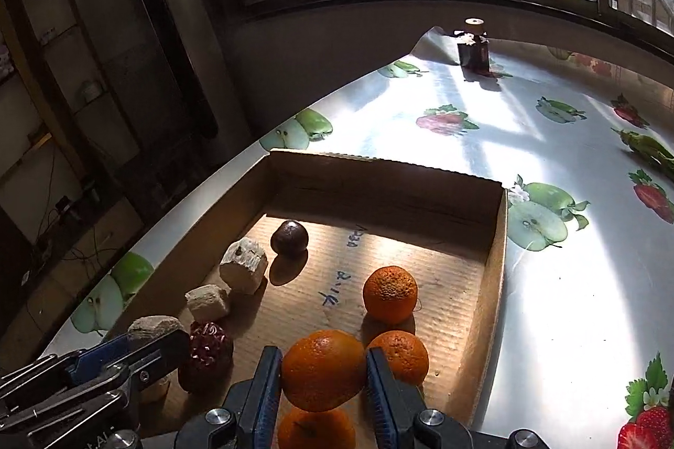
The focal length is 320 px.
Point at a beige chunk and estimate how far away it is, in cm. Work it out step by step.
Pixel: (245, 258)
Edges: (233, 289), (253, 240)
Apparent size = sqrt((253 - 233)**2 + (289 - 240)**2) = 53 px
Actual size ~ 3.5 cm
Distance = focal length * actual size / apparent size = 320 * 3.5 / 53 = 21.1 cm
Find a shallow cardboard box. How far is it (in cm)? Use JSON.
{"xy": [367, 214], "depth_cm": 24.4}
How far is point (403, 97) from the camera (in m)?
0.391
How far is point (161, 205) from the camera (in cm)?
154.1
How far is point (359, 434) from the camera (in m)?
0.146
